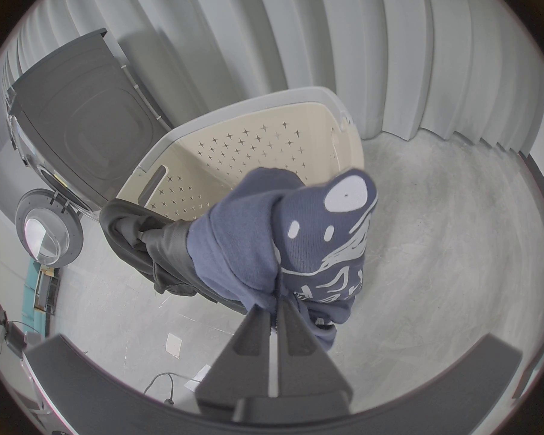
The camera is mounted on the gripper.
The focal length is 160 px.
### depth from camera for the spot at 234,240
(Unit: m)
Around 0.077 metres

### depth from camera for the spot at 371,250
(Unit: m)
Around 0.373 metres

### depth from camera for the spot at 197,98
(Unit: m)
Around 0.499 metres

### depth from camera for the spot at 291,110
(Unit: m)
Around 0.230 metres

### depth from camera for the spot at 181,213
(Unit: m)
Around 0.361 metres

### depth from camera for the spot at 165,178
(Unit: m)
Around 0.314 metres

